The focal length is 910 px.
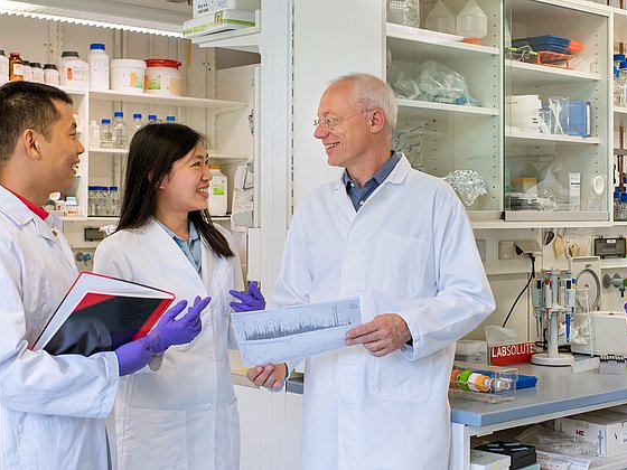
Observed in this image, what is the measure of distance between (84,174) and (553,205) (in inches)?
113

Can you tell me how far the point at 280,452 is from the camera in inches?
120

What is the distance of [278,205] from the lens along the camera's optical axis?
2.97 m

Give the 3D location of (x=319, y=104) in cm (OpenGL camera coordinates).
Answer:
(2, 38, -264)

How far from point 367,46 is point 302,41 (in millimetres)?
207

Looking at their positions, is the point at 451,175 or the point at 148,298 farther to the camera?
the point at 451,175

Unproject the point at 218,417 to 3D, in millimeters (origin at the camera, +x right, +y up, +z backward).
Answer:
(-243, -470, -2347)

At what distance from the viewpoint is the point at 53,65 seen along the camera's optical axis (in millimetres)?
5308

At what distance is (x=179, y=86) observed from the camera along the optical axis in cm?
579

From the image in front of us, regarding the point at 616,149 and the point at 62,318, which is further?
the point at 616,149

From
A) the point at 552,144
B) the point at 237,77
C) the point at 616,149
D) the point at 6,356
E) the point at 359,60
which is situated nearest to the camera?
the point at 6,356

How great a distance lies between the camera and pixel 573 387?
9.52 feet

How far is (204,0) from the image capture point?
126 inches

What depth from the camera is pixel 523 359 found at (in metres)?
3.43

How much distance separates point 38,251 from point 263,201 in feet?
3.89

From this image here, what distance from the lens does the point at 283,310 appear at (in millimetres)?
2184

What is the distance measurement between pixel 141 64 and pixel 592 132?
301 cm

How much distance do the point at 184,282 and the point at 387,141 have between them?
68 cm

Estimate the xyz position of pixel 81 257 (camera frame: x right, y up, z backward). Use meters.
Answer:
(-1.39, -0.14, -5.49)

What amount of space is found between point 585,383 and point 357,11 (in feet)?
4.66

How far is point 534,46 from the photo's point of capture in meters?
3.45

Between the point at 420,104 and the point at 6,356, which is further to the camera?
the point at 420,104

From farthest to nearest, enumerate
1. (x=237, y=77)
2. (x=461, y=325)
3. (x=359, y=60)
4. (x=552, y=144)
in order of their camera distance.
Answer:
1. (x=237, y=77)
2. (x=552, y=144)
3. (x=359, y=60)
4. (x=461, y=325)
